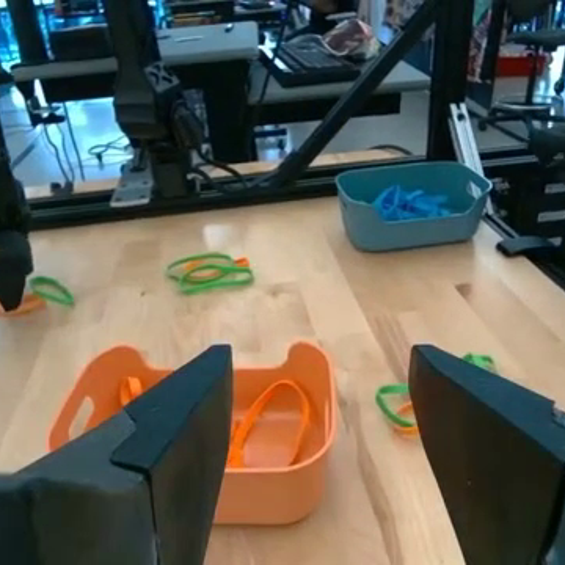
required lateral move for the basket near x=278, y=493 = Left.
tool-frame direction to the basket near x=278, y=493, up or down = Down.
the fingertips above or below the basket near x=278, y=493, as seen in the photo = Above.
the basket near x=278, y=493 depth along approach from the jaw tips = 107 millimeters.
